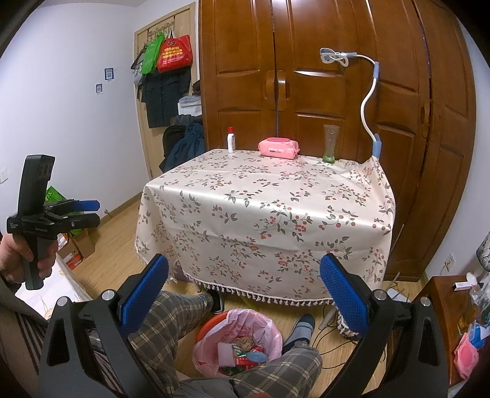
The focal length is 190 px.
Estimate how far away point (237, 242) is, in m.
0.554
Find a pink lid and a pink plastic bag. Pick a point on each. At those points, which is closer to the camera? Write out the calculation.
Pink lid: pixel (273, 138), depth ≈ 82.0 cm
Pink plastic bag: pixel (240, 322), depth ≈ 67.0 cm
Depths: 67.0 < 82.0
Closer: pink plastic bag
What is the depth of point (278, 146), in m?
0.777
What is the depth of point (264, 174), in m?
0.636
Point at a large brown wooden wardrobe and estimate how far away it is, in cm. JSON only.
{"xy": [239, 75], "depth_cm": 76.2}
